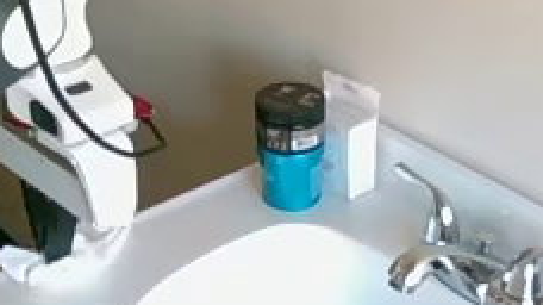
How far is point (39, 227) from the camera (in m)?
0.828
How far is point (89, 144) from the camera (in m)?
0.714
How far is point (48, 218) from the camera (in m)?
0.808
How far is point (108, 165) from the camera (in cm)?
72.2
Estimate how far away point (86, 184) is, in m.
0.717
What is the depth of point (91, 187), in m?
0.717
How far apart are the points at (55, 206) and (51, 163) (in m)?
0.055
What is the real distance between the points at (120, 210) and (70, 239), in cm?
11.7
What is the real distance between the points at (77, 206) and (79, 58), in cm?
11.6
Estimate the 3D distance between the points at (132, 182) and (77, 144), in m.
0.055
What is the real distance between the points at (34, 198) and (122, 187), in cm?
12.1
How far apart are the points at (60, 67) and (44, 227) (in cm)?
17.0
